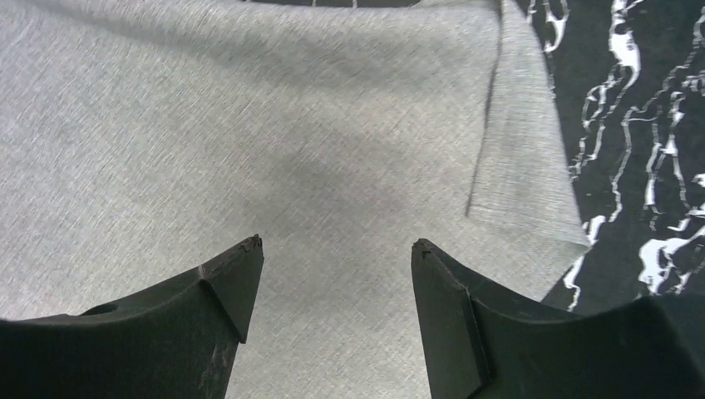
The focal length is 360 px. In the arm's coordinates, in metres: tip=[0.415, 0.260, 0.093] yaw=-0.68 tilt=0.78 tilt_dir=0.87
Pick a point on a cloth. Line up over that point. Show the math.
Cloth: at (341, 130)
Going straight down, the gripper lands at: (337, 220)
Error right in the image ≈ 0.004 m
Error up in the image ≈ 0.054 m
Image right, in the arm's axes = (cos(yaw), sin(yaw)) = (cos(-0.68), sin(-0.68)) = (0.778, -0.629)
Image up, in the arm's axes = (-sin(yaw), cos(yaw)) = (0.629, 0.778)
Move = error right × image right + error up × image up = 0.004 × (0.778, -0.629) + 0.054 × (0.629, 0.778) = (0.037, 0.039) m
New position = tip + move = (0.415, 0.260) + (0.037, 0.039) = (0.452, 0.299) m
Distance to move = √(0.037² + 0.039²) = 0.054 m
Lined up already (within 0.02 m)? 0.054 ≥ 0.02, so no
